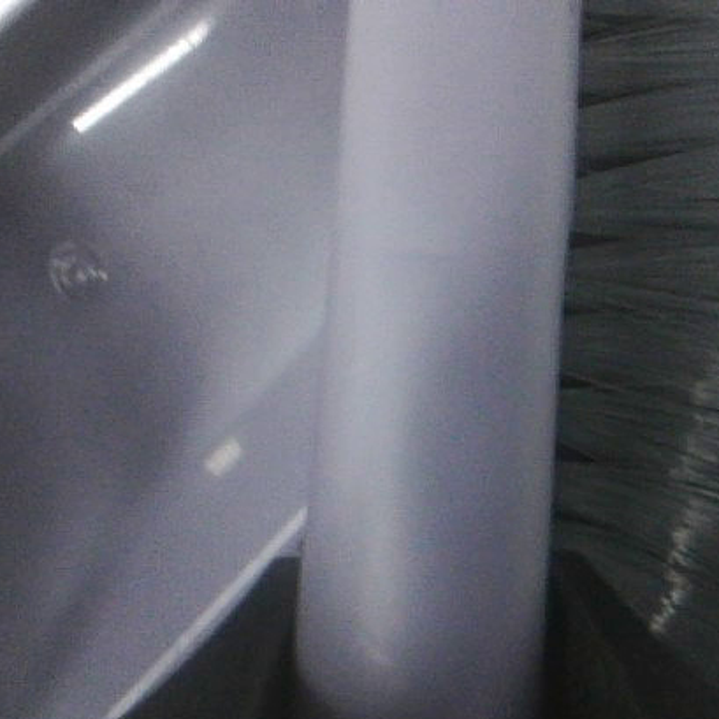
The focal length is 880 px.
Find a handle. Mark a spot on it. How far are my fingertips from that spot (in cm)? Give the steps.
Where the fingertips would meet: pixel (423, 619), depth ≈ 12.0 cm
Handle: pixel (429, 440), depth ≈ 9.4 cm
Ahead = object depth - fingertip depth = 9.4 - 12.0 = -2.6 cm
Right of the fingertips ≈ 0.1 cm
Down from the fingertips ≈ -2.6 cm
Distance = √(ahead² + right² + down²) = √((-2.6)² + 0.1² + (-2.6)²) = 3.7 cm
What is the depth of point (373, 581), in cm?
9.2
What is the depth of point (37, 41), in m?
0.17
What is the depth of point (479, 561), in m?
0.09
